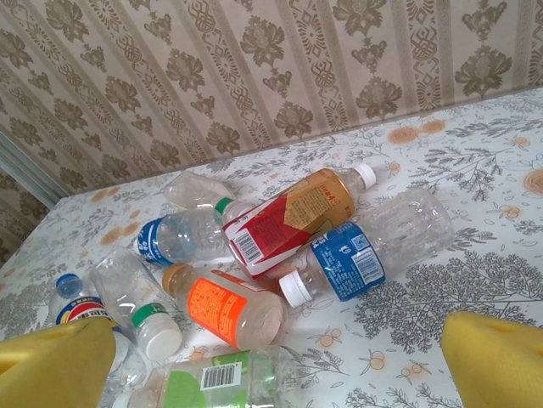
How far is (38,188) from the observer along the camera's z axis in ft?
2.57

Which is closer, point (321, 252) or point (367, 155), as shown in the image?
point (321, 252)

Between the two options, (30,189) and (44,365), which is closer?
(44,365)

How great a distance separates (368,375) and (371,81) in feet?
1.32

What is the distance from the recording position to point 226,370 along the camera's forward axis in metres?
0.25

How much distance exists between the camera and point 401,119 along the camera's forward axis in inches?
20.25

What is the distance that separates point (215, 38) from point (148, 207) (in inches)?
12.04

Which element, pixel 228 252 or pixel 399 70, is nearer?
pixel 228 252

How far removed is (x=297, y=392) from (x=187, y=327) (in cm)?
15.4

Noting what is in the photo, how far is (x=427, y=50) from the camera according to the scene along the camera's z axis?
452 mm

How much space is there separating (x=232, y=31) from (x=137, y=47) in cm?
16.4

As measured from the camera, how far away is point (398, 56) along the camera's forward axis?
18.31 inches

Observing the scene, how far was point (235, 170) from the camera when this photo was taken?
1.863 ft

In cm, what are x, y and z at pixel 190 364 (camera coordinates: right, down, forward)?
(-6.9, 13.3, 27.3)

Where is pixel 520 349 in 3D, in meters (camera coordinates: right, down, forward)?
(0.051, 0.030, 0.068)

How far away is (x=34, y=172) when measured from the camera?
2.530 feet

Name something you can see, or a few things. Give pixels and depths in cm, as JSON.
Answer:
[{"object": "plastic bottles", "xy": [288, 217], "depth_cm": 34.3}]

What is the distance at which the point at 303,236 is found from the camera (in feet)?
1.14
